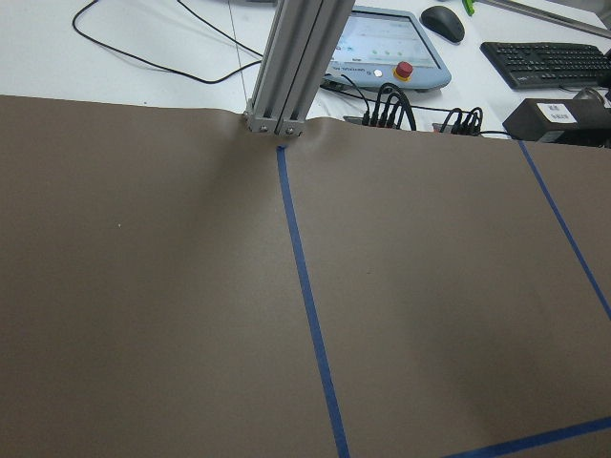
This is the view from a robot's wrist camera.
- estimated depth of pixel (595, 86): 106 centimetres
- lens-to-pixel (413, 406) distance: 41 centimetres
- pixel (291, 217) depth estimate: 48 centimetres
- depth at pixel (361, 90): 79 centimetres
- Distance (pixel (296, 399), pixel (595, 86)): 110 centimetres
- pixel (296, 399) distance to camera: 38 centimetres
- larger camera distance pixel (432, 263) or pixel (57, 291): pixel (432, 263)
